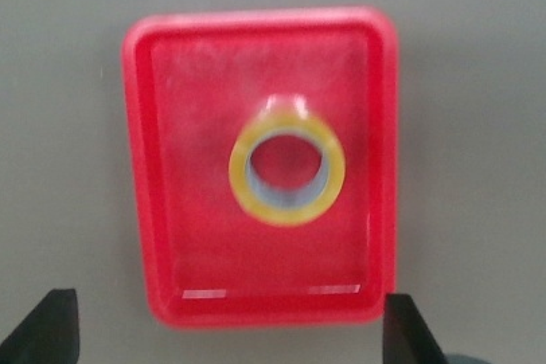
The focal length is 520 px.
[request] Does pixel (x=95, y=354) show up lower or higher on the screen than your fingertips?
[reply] Lower.
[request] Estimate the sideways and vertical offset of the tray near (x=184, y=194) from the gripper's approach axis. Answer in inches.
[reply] 3.0 inches to the left; 2.7 inches down.
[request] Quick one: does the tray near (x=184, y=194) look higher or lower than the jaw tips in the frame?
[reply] Higher.
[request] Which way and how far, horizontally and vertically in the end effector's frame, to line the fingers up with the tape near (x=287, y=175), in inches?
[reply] 1.3 inches to the right; 1.9 inches down.
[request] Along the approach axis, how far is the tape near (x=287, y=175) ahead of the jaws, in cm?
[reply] ~38.5 centimeters.
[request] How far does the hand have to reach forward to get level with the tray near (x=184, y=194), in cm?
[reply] ~39.0 centimeters.
